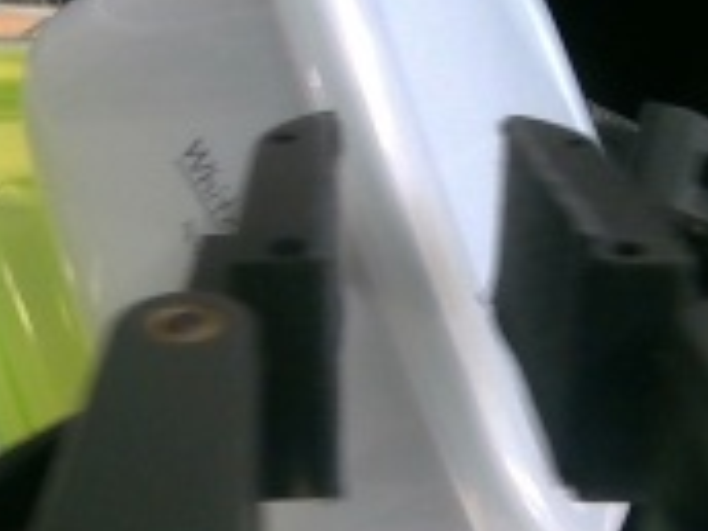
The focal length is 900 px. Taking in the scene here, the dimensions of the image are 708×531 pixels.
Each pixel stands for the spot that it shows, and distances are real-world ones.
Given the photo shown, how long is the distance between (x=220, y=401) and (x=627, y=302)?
34 mm

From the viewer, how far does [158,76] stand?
0.129 meters

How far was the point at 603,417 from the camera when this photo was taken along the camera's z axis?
7.5 centimetres

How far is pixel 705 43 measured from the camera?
1.194 metres

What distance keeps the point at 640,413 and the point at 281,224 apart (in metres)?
0.035

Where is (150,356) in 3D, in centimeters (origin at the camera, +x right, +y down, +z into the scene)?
(-1.4, 0.6, 6.2)

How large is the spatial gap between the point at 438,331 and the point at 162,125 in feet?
0.169

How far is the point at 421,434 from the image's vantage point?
118 millimetres

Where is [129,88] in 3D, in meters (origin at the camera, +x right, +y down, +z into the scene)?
(-0.033, -0.026, 0.130)

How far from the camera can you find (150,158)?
131mm

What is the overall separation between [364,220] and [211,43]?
0.122 feet

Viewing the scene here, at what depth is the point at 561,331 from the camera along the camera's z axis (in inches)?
2.99

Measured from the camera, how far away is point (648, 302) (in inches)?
2.82

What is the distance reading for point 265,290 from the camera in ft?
0.244

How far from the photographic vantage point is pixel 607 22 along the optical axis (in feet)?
4.055

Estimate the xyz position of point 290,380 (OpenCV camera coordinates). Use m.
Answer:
(-0.005, 0.010, 0.076)
